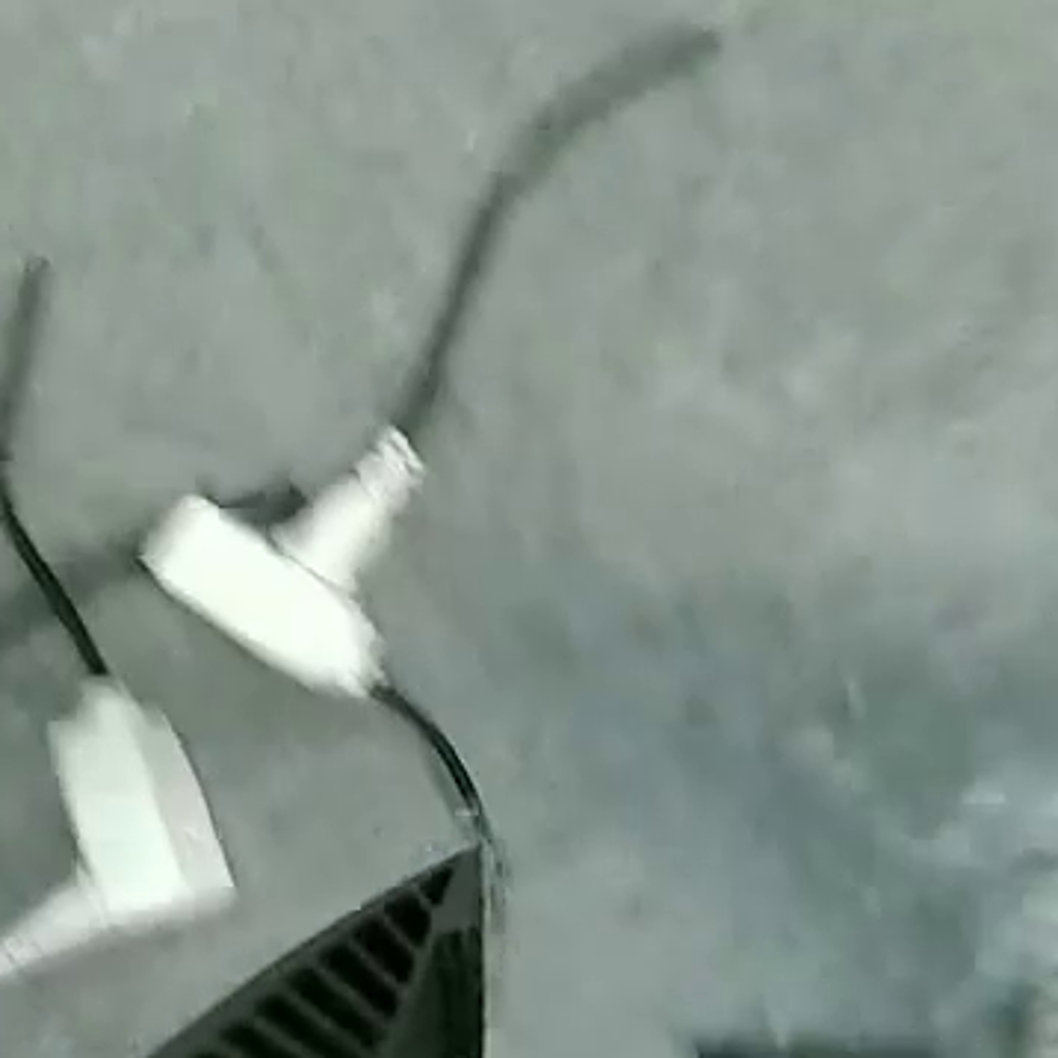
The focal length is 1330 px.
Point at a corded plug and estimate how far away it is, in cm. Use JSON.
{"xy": [270, 586], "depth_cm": 29.8}
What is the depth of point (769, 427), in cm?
29.8
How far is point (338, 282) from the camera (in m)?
0.33
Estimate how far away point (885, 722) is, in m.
0.29
